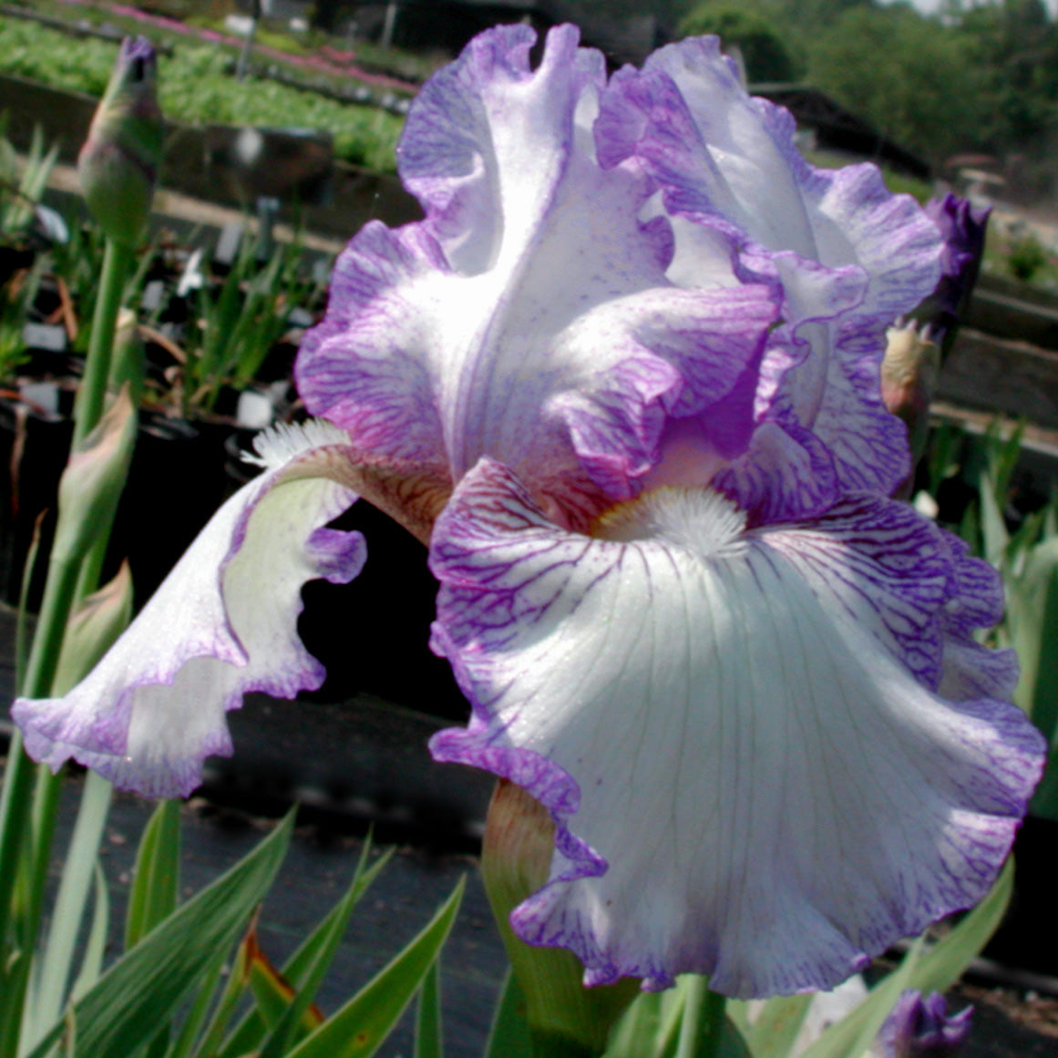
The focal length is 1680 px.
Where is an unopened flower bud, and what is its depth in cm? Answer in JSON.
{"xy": [124, 145], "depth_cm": 41.0}
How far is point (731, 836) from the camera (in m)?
0.25
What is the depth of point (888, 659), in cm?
26.5
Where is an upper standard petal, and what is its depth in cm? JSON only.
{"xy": [525, 293], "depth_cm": 29.2}
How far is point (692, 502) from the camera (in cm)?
28.9
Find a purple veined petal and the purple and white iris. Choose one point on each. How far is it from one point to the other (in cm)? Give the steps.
Purple veined petal: at (724, 731), depth ≈ 25.2 cm
Purple and white iris: at (631, 523), depth ≈ 29.1 cm
Offset across the image ≈ 3.3 cm
Depth offset = 29.1 - 25.2 = 3.9 cm
Distance = √(offset across the image² + depth offset²) = √(3.3² + 3.9²) = 5.1 cm
